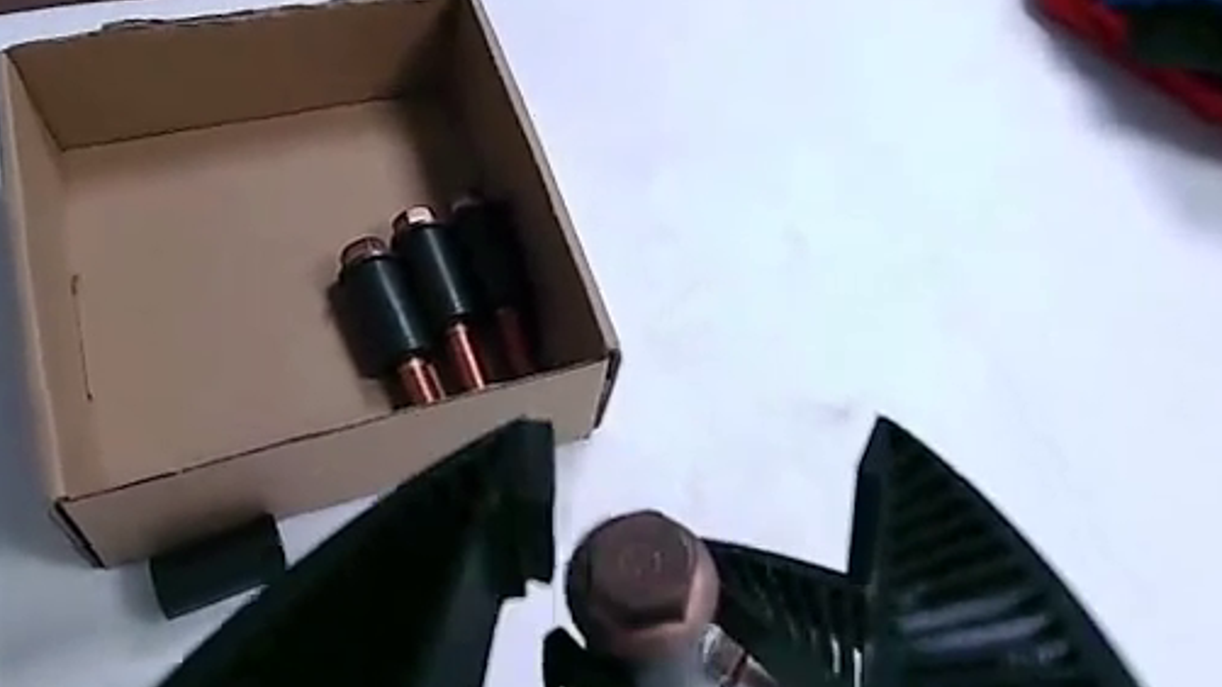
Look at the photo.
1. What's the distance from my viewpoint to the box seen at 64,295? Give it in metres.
0.34 metres
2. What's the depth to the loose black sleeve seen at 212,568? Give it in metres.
0.30 metres
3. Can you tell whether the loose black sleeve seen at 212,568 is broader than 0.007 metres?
yes
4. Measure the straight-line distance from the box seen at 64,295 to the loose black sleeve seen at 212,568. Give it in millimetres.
102 millimetres
